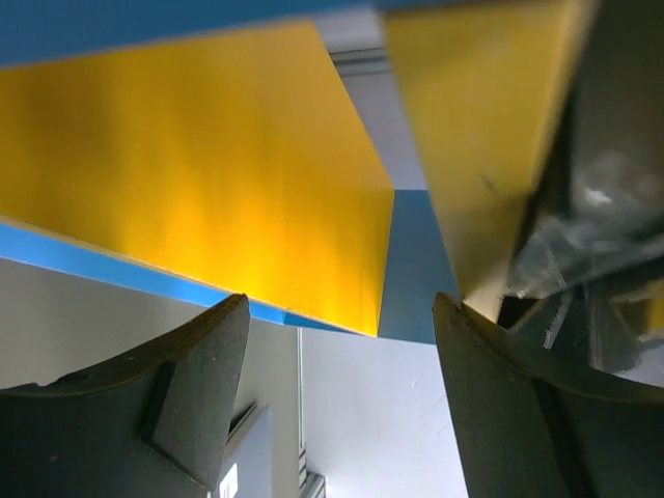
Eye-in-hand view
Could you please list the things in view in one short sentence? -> There are yellow panels, blue panels and edges, clear crinkled packaging, pale wall-like surfaces and two dark gripper fingers.
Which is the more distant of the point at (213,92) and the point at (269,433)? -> the point at (269,433)
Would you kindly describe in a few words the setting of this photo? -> Indoors, close to coloured panels
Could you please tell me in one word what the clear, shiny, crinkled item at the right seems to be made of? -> Plastic
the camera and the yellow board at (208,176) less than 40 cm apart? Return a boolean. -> true
